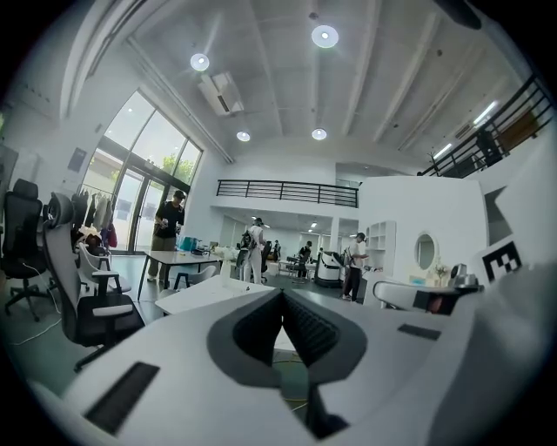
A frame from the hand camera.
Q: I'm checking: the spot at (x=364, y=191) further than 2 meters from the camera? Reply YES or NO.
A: YES
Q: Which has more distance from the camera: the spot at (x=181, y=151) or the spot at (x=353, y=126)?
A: the spot at (x=353, y=126)
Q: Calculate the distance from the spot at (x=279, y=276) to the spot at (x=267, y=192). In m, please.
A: about 3.21 meters
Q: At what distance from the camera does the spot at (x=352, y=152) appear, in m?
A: about 4.77 meters
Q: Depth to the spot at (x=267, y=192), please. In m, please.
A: about 5.16 meters
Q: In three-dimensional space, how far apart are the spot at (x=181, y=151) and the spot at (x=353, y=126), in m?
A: about 6.73 meters
